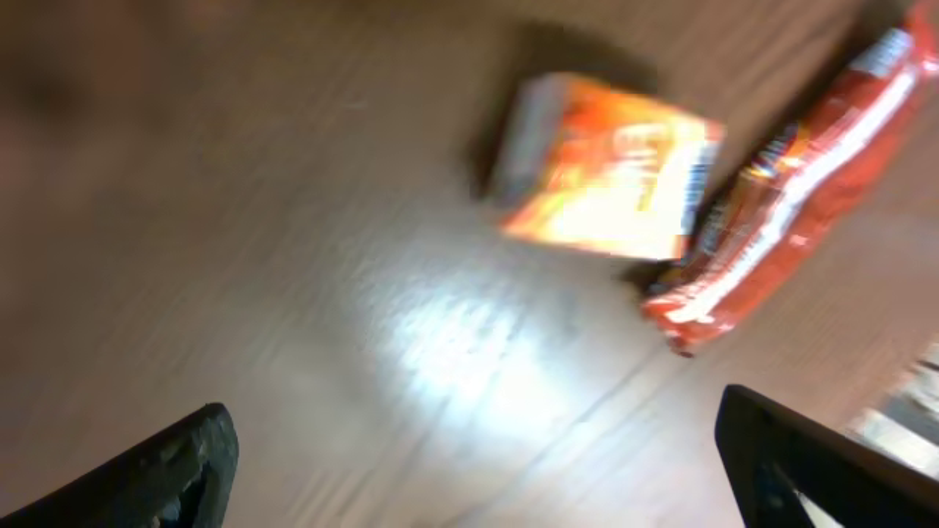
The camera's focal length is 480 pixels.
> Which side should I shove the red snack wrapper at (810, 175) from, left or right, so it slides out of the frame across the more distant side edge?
Right
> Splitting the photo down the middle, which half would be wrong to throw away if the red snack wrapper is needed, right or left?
Right
